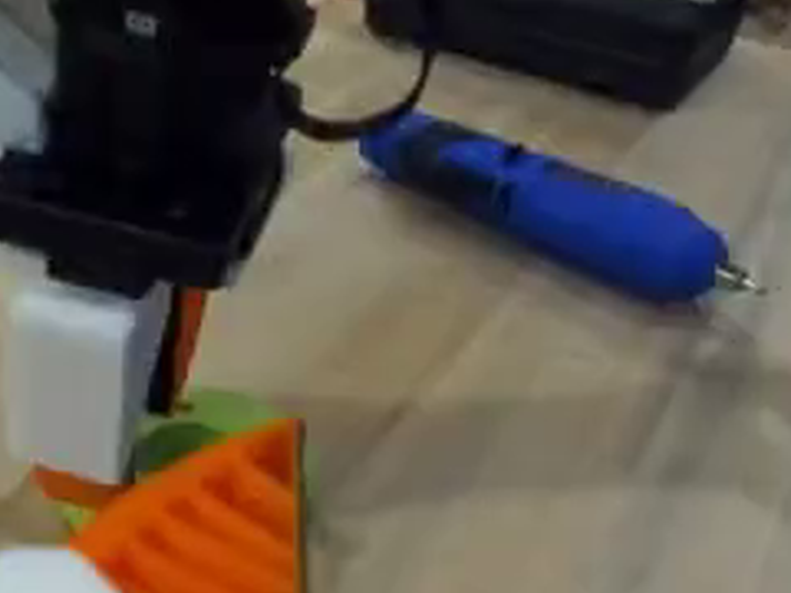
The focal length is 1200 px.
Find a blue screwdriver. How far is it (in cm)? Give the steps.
Pixel: (594, 222)
Edge pixels: (546, 251), (579, 169)
Apparent span = sqrt((579 - 546)**2 + (251 - 169)**2) = 88 px
True span ~ 4.3 cm
Distance = focal length * true span / apparent span = 1200 * 4.3 / 88 = 58.6 cm
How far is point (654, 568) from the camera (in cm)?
42.6
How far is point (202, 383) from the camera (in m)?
0.49
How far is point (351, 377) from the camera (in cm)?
50.6
